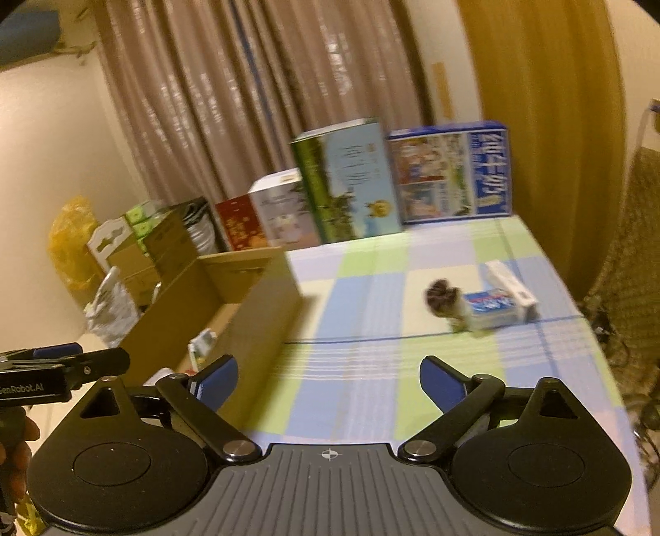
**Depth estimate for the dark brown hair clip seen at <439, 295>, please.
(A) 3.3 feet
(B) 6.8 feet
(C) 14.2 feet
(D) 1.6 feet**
D

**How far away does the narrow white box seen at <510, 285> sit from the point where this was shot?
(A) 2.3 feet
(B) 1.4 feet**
B

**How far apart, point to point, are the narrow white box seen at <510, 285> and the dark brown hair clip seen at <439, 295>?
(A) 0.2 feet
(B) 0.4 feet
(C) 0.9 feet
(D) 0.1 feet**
B

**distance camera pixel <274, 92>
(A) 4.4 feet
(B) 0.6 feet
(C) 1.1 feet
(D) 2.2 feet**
A

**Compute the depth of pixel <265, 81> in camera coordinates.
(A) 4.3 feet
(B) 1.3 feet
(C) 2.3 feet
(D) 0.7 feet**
A

